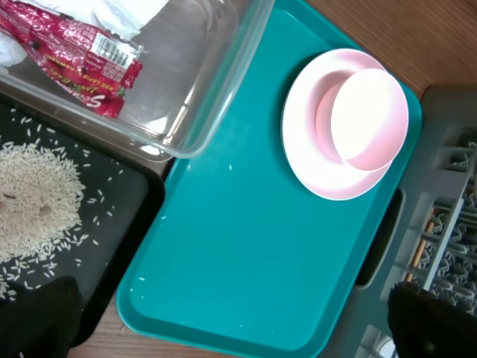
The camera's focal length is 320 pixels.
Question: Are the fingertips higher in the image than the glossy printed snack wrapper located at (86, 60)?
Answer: nope

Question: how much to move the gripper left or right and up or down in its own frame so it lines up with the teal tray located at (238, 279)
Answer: right by 2 mm; down by 215 mm

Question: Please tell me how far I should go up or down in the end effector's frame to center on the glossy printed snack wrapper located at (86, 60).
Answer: up by 44 mm

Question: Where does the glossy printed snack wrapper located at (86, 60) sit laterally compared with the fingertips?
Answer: left by 127 mm

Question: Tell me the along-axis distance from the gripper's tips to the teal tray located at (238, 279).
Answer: roughly 234 mm

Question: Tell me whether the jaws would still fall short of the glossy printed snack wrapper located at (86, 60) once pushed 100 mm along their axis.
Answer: yep

